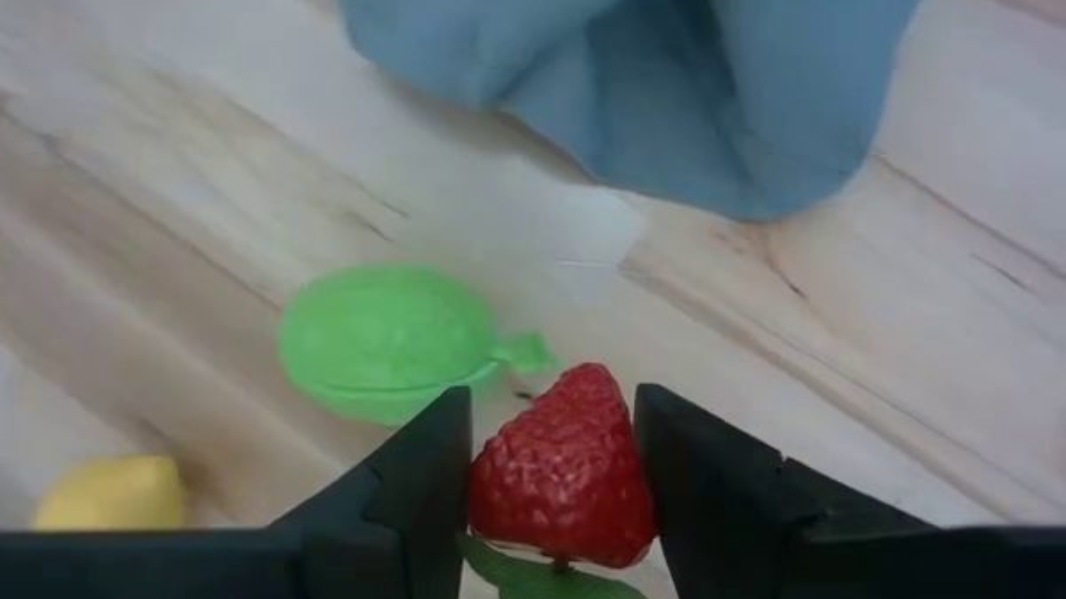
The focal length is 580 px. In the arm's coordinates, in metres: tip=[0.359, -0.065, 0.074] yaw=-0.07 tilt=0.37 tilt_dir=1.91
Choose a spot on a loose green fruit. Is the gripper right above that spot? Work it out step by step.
Loose green fruit: at (388, 340)
Spot straight below the gripper: (555, 406)
Gap right in the picture ≈ -0.049 m
Gap up in the picture ≈ 0.010 m
Picture right, in the arm's axes = (cos(yaw), sin(yaw)) = (cos(-0.07), sin(-0.07)) = (0.998, -0.070)
Picture up, in the arm's axes = (-sin(yaw), cos(yaw)) = (0.070, 0.998)
Move = gap right · picture right + gap up · picture up = -0.049 · (0.998, -0.070) + 0.010 · (0.070, 0.998) = (-0.048, 0.013) m
Target = tip + move = (0.359, -0.065) + (-0.048, 0.013) = (0.311, -0.052) m
Distance to move = √((-0.048)² + 0.013²) = 0.050 m
Lined up (within 0.02 m)? 0.050 ≥ 0.02, so no
